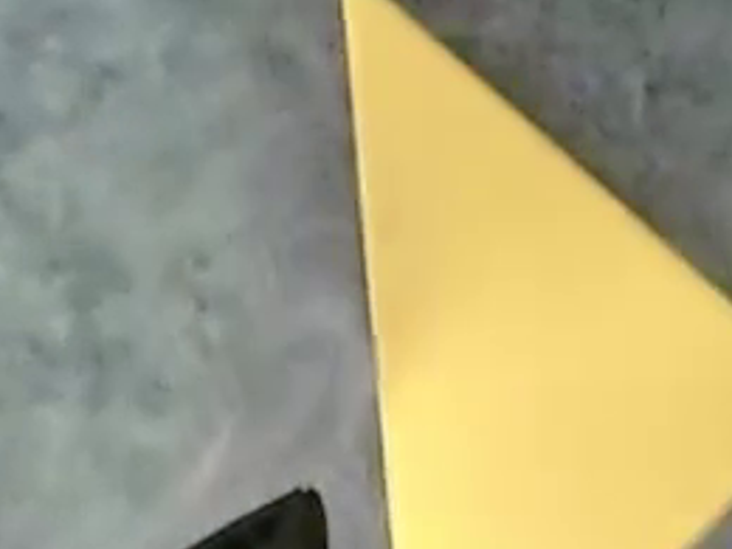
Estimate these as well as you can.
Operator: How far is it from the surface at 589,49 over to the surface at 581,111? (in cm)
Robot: 0.7
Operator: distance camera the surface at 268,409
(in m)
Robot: 0.152
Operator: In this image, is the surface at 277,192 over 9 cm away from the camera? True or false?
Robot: True
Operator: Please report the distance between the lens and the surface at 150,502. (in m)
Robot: 0.156
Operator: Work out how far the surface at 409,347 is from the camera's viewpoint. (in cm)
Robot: 14.2
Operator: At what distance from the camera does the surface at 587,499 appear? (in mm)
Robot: 142
